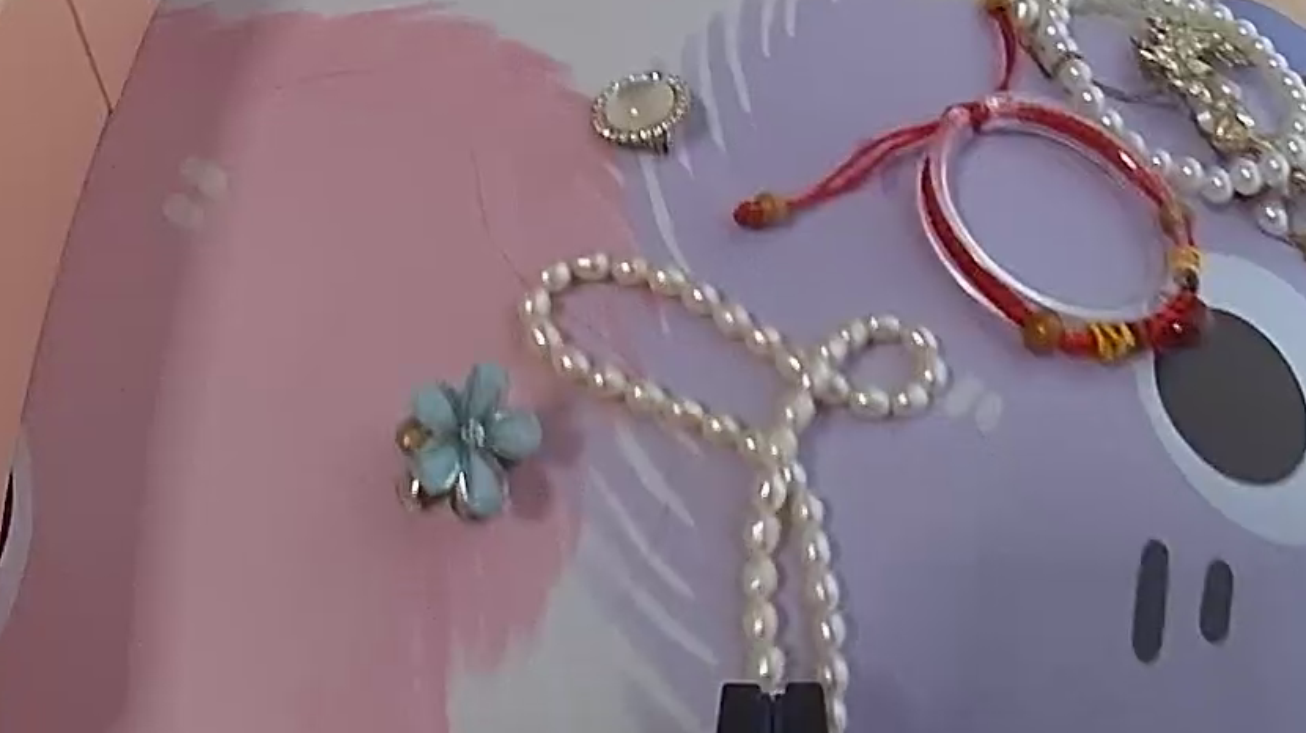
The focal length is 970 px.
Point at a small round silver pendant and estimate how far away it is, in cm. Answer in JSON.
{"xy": [639, 114], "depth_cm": 17.5}
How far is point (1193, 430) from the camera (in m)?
0.173
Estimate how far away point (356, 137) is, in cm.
16.2
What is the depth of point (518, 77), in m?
0.176
